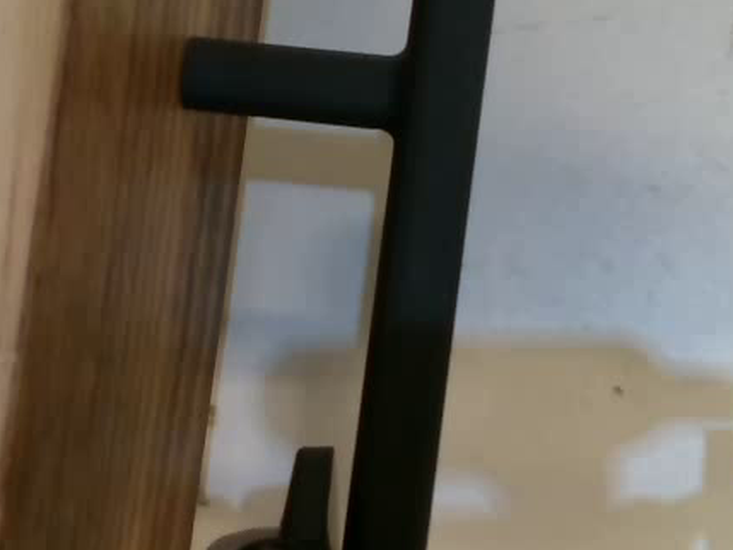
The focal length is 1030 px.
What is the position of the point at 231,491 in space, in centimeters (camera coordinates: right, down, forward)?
(-3.3, 5.3, 25.3)

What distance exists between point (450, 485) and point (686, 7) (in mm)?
128

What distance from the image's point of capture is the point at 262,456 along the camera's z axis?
253mm

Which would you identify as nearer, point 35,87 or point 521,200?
point 35,87

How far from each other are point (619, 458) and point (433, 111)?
0.113 metres

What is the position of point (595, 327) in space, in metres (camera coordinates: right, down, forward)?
(0.055, 0.012, 0.246)

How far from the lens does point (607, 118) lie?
0.251 m

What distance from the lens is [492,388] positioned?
0.248 m

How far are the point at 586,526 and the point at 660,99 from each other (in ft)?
0.339

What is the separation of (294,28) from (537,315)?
3.73 inches

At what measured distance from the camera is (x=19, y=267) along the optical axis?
125 mm

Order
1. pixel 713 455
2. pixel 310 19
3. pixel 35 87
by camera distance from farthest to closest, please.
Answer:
pixel 310 19 → pixel 713 455 → pixel 35 87

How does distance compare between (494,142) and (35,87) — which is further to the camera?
(494,142)

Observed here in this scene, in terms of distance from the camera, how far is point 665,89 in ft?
0.818

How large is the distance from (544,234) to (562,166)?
0.68 inches

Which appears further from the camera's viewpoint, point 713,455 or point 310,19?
point 310,19

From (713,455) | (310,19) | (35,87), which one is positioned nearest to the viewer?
(35,87)

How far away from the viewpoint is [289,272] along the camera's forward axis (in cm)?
25.7

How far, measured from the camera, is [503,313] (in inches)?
9.83

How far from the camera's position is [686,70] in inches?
9.81

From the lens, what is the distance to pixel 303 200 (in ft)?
0.848

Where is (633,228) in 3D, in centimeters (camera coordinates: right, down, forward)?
(6.4, -1.1, 24.7)

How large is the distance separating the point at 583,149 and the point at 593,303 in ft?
0.123
